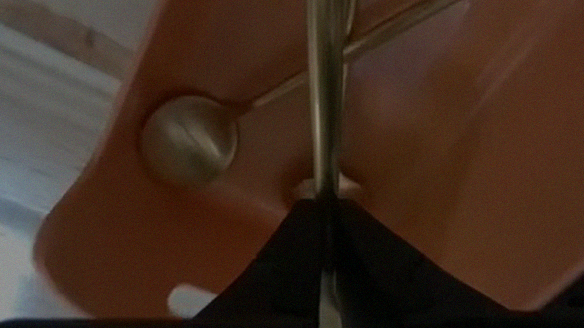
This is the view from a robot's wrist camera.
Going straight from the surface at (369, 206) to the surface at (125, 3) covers 13.8 cm.
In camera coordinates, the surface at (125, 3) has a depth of 17.3 cm.
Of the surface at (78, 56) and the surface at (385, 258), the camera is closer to the surface at (385, 258).
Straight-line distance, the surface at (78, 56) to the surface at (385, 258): 16.0 cm.
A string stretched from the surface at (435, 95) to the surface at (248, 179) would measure 9.0 cm.
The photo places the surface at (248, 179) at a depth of 21.5 cm.
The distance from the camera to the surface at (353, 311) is 7.9 cm.
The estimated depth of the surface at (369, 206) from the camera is 22.2 cm.
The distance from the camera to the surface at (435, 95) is 19.1 cm.
